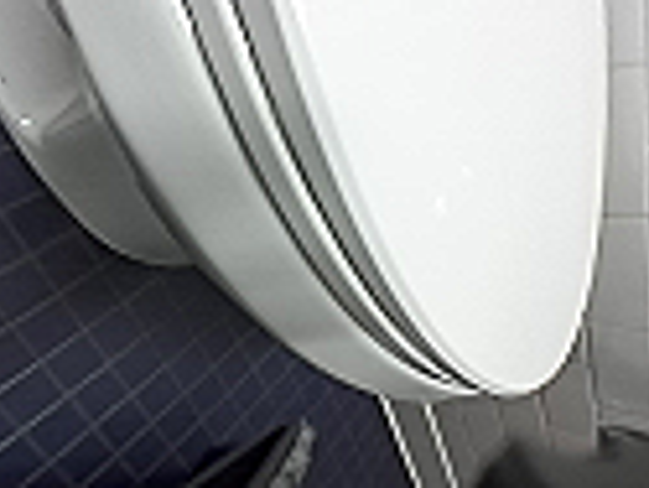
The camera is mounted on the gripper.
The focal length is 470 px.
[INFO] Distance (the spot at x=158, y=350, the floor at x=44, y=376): 12.9cm.
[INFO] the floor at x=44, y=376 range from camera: 52.2cm.
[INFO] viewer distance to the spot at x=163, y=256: 57.1cm.
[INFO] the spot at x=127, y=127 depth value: 19.3cm.
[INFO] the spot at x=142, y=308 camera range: 60.0cm.
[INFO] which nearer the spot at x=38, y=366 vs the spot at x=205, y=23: The spot at x=205, y=23.
